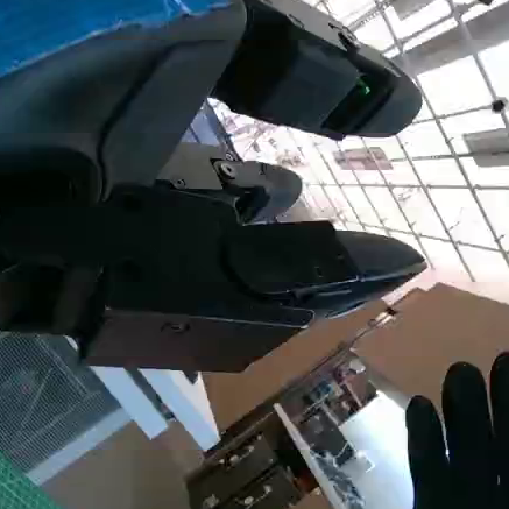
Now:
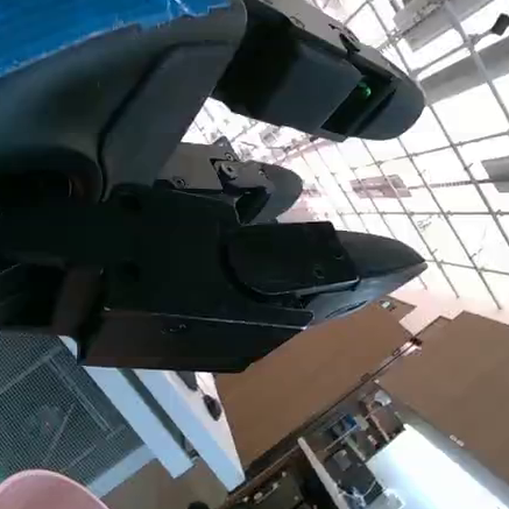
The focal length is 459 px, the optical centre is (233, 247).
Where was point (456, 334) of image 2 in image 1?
[431, 306]
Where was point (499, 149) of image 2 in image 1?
[480, 123]
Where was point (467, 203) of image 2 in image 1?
[447, 176]
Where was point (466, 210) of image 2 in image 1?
[445, 183]
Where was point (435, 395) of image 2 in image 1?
[407, 363]
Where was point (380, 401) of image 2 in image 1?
[354, 369]
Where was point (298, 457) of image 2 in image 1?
[274, 421]
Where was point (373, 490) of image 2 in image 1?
[344, 453]
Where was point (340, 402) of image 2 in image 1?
[316, 369]
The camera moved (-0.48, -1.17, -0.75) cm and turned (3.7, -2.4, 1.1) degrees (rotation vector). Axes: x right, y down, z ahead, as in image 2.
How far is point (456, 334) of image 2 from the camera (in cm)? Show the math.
Match in image 1: (431, 306)
Lens distortion: small
Without the rotation = (431, 306) rotated by (-3.7, 2.4, -1.1) degrees = (458, 334)
Parallax in x = 458 - 456 = 2 px, too small to triangulate
Depth ~ 304.4 cm
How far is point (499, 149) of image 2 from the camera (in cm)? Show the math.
Match in image 1: (480, 123)
Lens distortion: small
Without the rotation = (480, 123) rotated by (-3.7, 2.4, -1.1) degrees = (499, 147)
Parallax in y = 147 - 149 = -2 px, too small to triangulate
Depth ~ 274.4 cm
